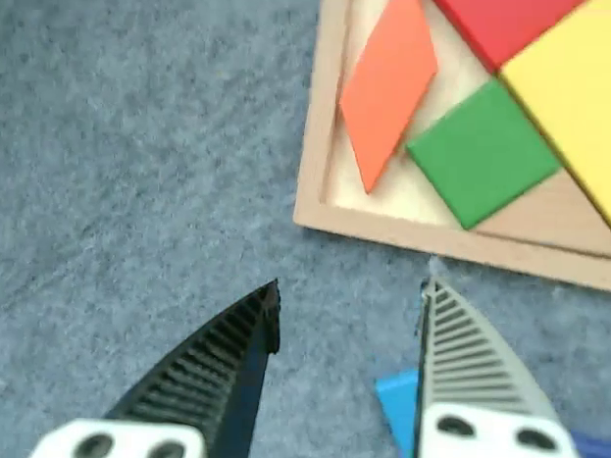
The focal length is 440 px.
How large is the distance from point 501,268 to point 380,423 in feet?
0.246

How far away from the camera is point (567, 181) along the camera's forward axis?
142mm

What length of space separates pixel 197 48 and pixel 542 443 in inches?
6.75

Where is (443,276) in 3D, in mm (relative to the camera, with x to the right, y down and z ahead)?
(51, 17, 162)

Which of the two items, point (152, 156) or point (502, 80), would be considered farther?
point (152, 156)

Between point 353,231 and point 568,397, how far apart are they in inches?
3.67

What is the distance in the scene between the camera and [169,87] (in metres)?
0.183

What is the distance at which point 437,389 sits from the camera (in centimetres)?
8.3

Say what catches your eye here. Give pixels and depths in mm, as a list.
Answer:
- light blue triangle (394, 400): 161 mm

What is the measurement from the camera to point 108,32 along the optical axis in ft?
0.615

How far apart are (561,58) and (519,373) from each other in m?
0.103

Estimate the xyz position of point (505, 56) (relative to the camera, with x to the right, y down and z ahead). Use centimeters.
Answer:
(6.3, -5.5, 14.1)

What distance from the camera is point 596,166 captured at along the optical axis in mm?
138

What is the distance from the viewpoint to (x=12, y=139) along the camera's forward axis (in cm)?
20.7

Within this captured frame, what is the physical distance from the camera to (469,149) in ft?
0.481

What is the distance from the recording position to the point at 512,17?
5.50 inches

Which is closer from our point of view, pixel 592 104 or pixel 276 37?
pixel 592 104

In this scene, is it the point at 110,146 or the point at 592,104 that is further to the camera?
the point at 110,146
